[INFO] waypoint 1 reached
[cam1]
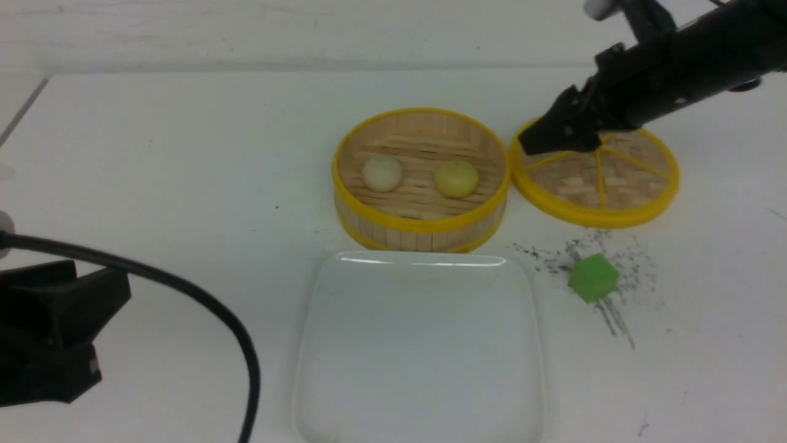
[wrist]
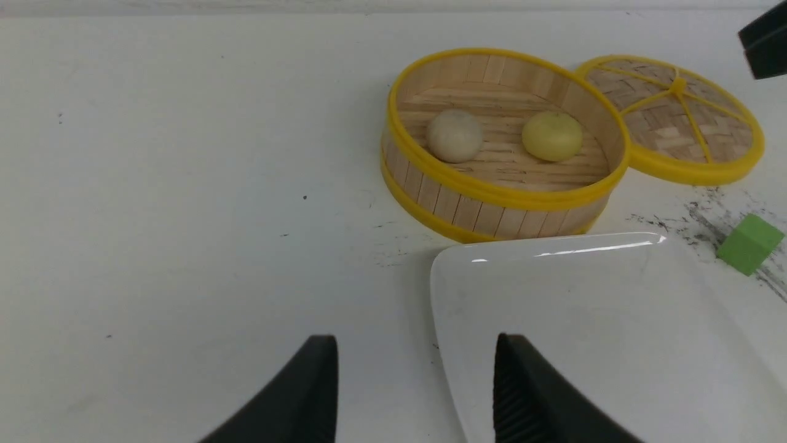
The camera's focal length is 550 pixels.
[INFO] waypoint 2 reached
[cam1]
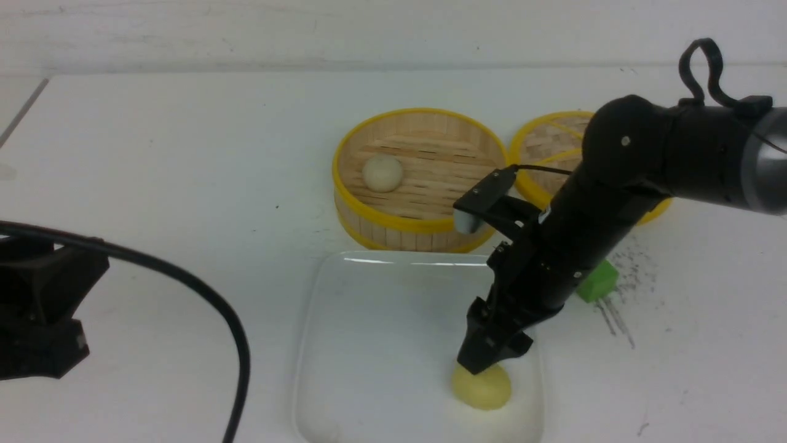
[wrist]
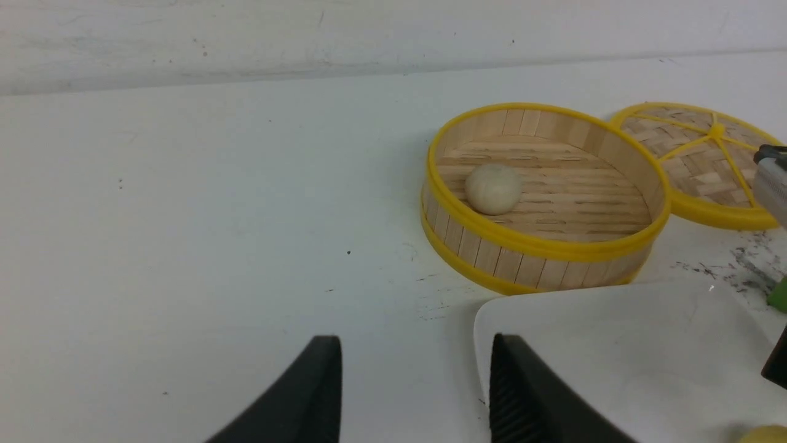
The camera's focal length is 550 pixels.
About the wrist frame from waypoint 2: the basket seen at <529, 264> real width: 0.229 meters.
